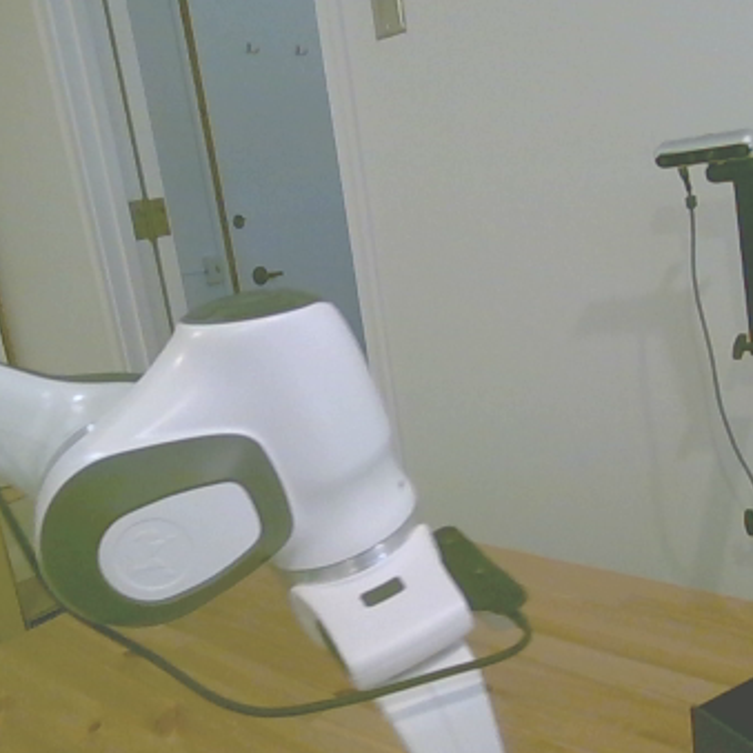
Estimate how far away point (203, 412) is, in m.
0.394
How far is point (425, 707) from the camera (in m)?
0.406
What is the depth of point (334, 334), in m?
0.416
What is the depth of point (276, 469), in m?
0.401
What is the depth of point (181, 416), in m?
0.392
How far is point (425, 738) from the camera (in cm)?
40.6
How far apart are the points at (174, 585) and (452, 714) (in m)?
0.142
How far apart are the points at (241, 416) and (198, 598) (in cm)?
8.4
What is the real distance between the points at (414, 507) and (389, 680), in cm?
9.1
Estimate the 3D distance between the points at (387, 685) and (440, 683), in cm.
2.5
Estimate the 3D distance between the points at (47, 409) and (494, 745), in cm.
29.1
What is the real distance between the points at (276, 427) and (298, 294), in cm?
6.7
